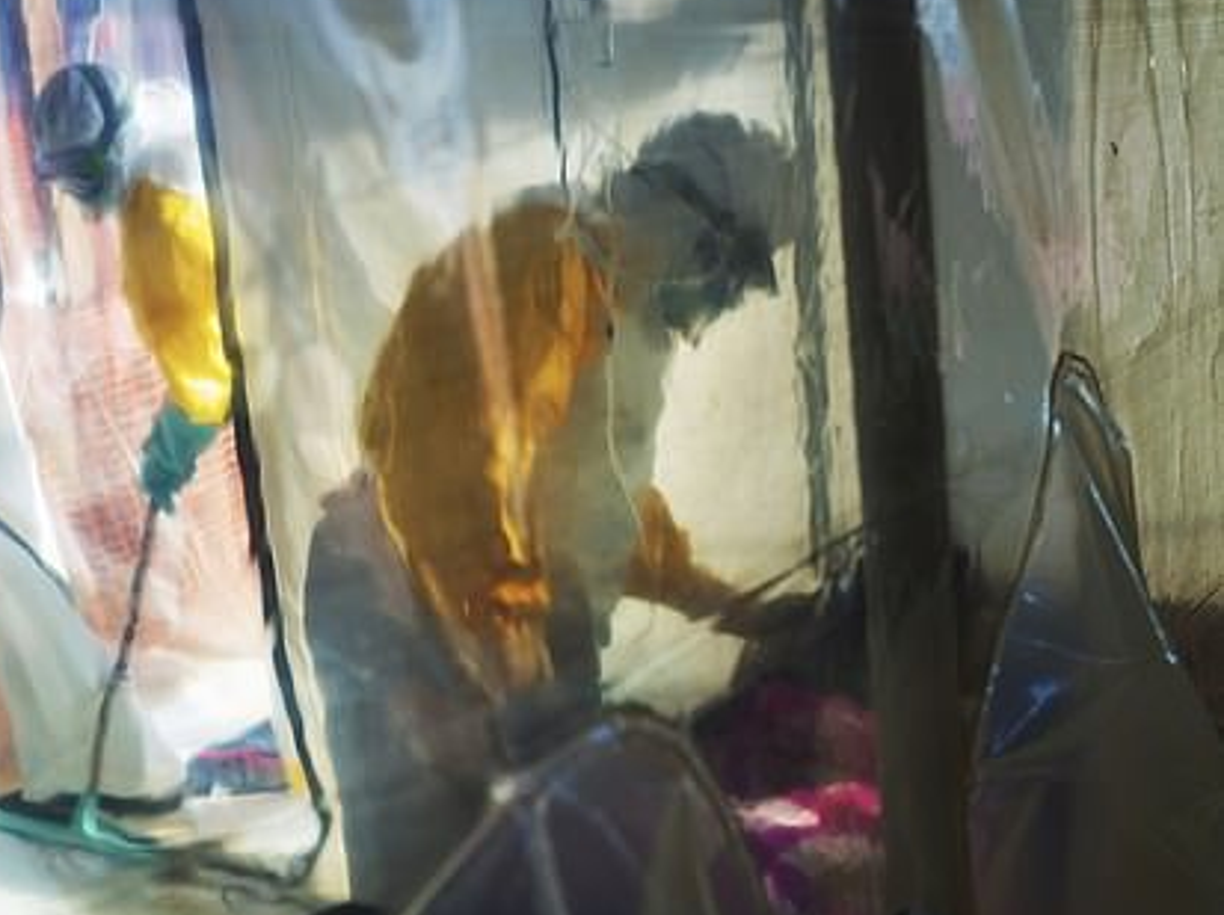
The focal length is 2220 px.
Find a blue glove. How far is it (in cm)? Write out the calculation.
Position in the image: (173, 454)
Endpoints: (155, 501), (185, 416)
Apparent size = √((185 - 155)² + (501 - 416)²) = 90 px
Real size ≈ 16.8 cm
Depth = focal length × real size / apparent size = 2220 × 16.8 / 90 = 414.4 cm
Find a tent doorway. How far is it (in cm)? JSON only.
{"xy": [96, 344], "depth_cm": 406.7}
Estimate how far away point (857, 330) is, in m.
4.748
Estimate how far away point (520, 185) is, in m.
4.278
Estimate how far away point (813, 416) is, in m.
4.708
